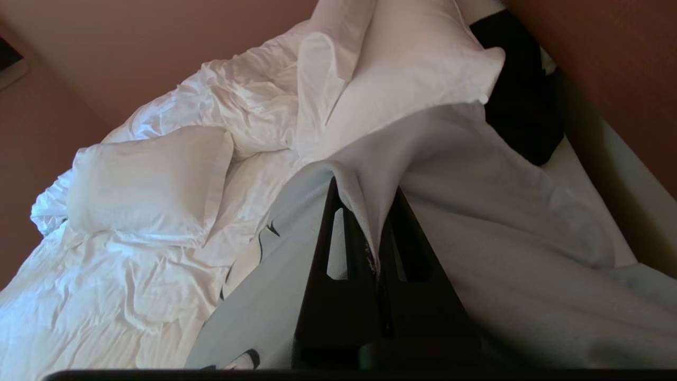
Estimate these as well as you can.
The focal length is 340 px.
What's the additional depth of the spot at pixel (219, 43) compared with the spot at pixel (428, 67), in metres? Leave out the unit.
1.65
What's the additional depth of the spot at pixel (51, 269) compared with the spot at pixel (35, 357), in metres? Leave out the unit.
0.32
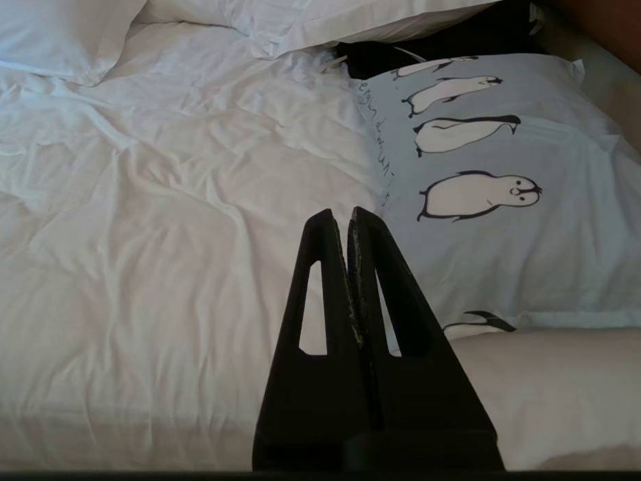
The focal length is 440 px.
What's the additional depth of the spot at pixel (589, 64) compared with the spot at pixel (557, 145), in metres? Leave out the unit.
0.39
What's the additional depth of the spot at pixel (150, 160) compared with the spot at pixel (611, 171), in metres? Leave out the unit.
0.25
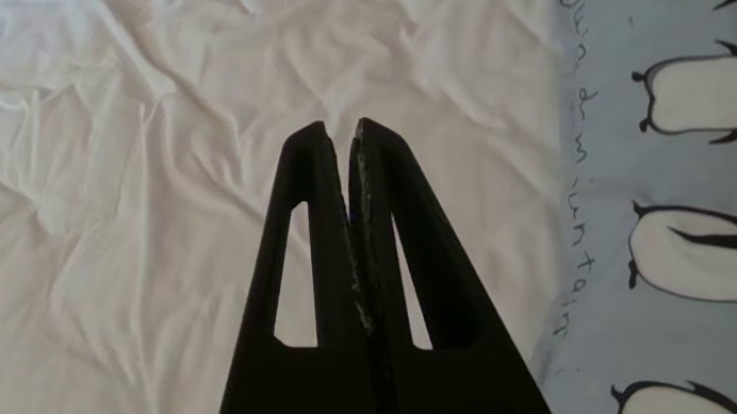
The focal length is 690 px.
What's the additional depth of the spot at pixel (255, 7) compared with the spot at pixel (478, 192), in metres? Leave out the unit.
0.10
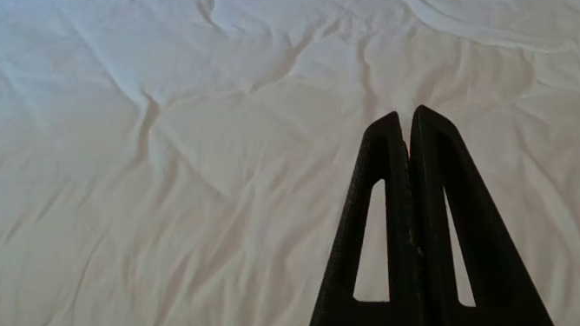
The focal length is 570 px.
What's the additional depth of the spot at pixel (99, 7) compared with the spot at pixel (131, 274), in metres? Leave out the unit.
0.35
